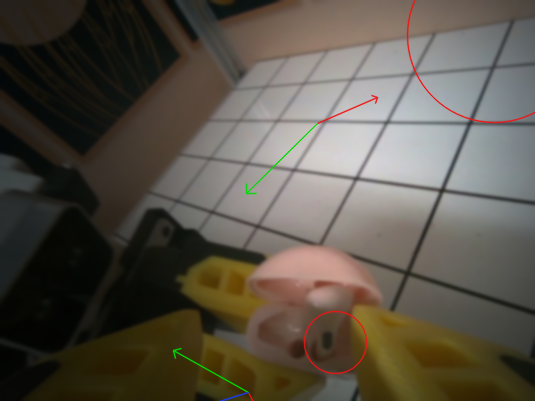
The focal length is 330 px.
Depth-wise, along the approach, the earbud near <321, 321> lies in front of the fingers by 10 millimeters.
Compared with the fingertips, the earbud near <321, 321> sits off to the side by 15 millimeters right.
